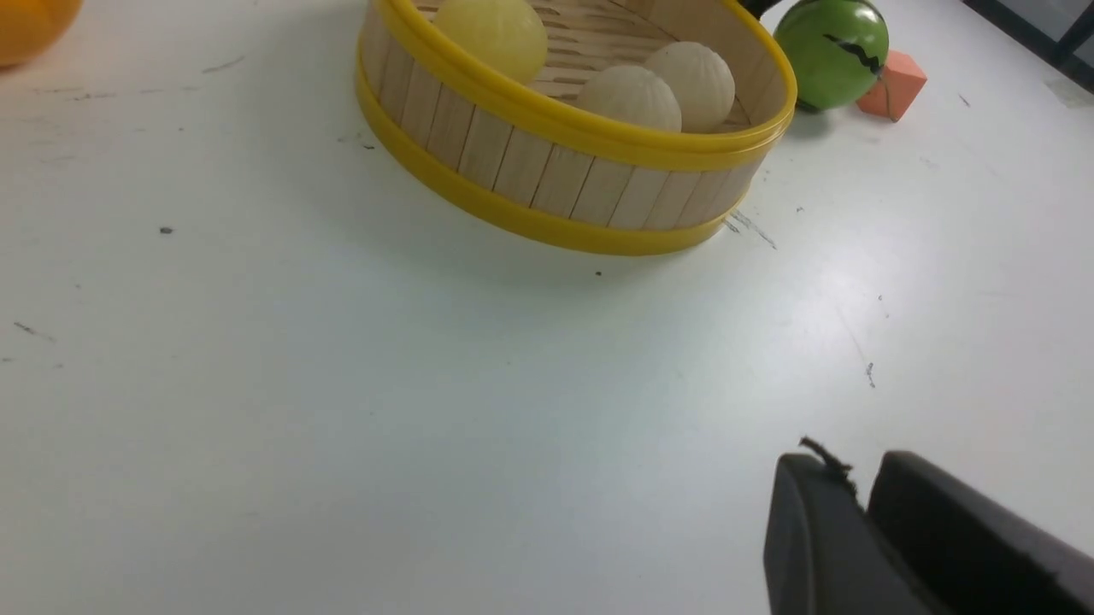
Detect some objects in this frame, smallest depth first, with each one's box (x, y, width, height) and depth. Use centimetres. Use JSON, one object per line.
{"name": "yellow-rimmed wooden basket", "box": [356, 0, 441, 255], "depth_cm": 33.1}
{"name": "pale white ball", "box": [575, 66, 107, 66], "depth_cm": 35.1}
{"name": "yellow round fruit", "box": [433, 0, 115, 84], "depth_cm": 35.9}
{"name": "pale white ball", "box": [644, 42, 91, 91], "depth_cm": 39.1}
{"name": "green round fruit", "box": [774, 0, 115, 110], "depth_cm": 48.6}
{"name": "orange block", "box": [857, 50, 70, 72], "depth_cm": 54.7}

